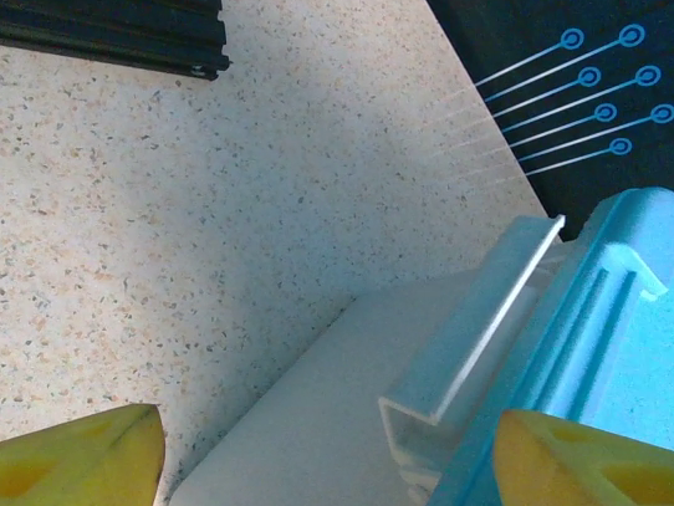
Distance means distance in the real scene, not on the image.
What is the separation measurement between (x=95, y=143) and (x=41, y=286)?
7.3 centimetres

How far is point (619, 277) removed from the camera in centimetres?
15.5

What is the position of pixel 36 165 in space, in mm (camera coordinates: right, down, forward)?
(-136, -40, 214)

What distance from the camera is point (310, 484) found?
0.592ft

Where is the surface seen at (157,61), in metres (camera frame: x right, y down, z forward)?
(-0.095, -0.101, 0.252)

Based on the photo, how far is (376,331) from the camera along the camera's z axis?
0.882 ft

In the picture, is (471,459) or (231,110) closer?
(471,459)

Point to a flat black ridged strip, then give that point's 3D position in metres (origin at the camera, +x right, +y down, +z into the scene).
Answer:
(86, 15), at (-0.119, -0.113, 0.225)

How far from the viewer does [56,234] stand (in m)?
0.215

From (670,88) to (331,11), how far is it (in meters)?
0.284

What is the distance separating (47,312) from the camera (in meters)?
0.208

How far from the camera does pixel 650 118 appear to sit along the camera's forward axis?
0.422 meters

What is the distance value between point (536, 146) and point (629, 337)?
1.273 feet

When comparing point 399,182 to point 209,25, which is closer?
point 209,25

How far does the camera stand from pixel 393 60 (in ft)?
1.274

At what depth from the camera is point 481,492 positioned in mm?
103

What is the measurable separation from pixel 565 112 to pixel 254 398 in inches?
15.03

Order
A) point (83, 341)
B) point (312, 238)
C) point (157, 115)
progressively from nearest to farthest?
point (83, 341) < point (157, 115) < point (312, 238)
